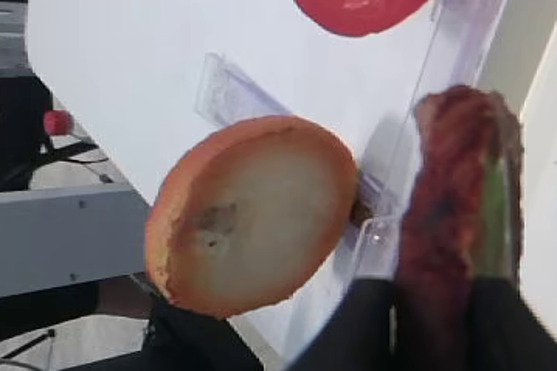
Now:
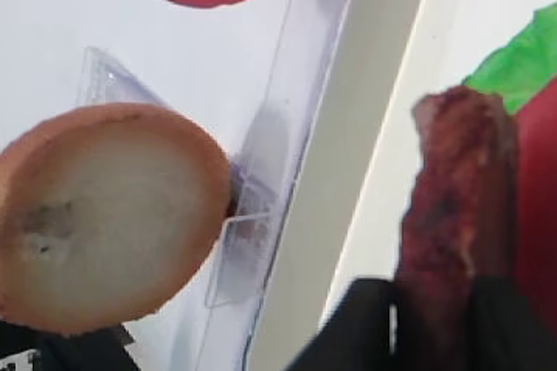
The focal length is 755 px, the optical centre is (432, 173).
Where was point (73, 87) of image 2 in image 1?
[189, 88]
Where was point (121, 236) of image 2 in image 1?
[269, 233]
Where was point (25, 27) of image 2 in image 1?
[139, 29]
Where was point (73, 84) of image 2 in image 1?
[189, 85]
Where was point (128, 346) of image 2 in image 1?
[234, 326]
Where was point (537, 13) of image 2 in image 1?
out of view
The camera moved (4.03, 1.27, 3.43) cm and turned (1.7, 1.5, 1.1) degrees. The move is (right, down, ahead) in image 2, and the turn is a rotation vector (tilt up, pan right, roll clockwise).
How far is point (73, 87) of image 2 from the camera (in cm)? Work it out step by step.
In image 1: (189, 88)
Lens distortion: small
Without the rotation = (189, 88) rotated by (-1.7, -1.5, -1.1) degrees = (166, 115)
Disparity in x = 166 − 73 = 93 px
Pixels from centre = 166 − 432 = -266 px
Depth = (focal length × move right − pixels from centre × move ahead) ÷ disparity = (755 × 4.03 − (-266) × 3.43) ÷ 93 = (3042.65 − (-912.38)) ÷ 93 = 3955.03 ÷ 93 = 42.5 cm
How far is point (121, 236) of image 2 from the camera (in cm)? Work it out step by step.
In image 1: (269, 233)
Lens distortion: small
Without the rotation = (269, 233) rotated by (-1.7, -1.5, -1.1) degrees = (249, 259)
Disparity in x = 249 − 121 = 128 px
Pixels from centre = 249 − 432 = -183 px
Depth = (focal length × move right − pixels from centre × move ahead) ÷ disparity = (755 × 4.03 − (-183) × 3.43) ÷ 128 = (3042.65 − (-627.69)) ÷ 128 = 3670.34 ÷ 128 = 28.7 cm
